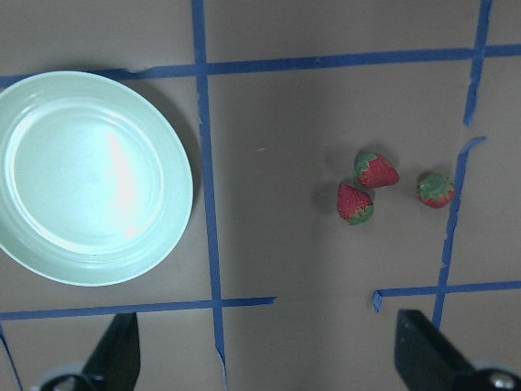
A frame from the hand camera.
**How far away from the viewer does the red strawberry at x=375, y=171 sit?
a. 91 cm b. 37 cm c. 141 cm d. 58 cm**
b

**For alignment with the red strawberry at x=375, y=171, what lateral step should the arm take?
a. right by 11 cm b. left by 11 cm**
a

**As seen by the hand camera, should the hand move up or down to line up on the red strawberry at x=375, y=171?
a. down b. up**
b

